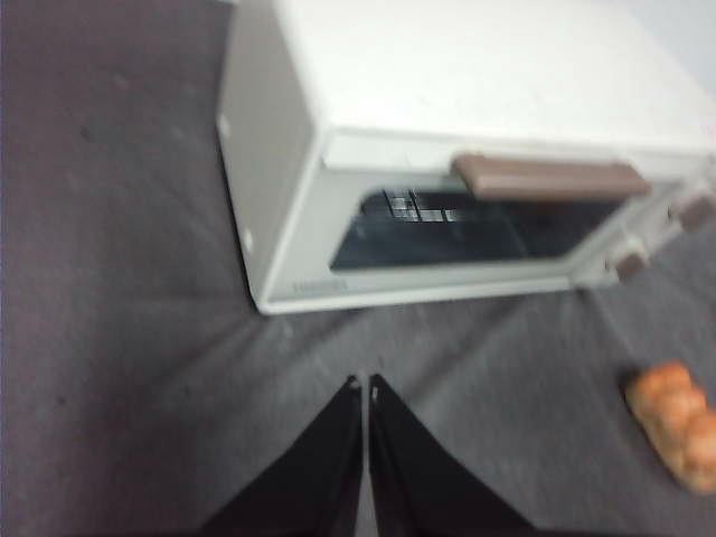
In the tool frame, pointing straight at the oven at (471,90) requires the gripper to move up.
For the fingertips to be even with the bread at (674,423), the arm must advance 23.1 centimetres.
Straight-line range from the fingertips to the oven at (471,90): 21.0 centimetres.
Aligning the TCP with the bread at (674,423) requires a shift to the right.
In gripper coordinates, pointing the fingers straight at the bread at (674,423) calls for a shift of 25.1 centimetres right and 19.2 centimetres down.
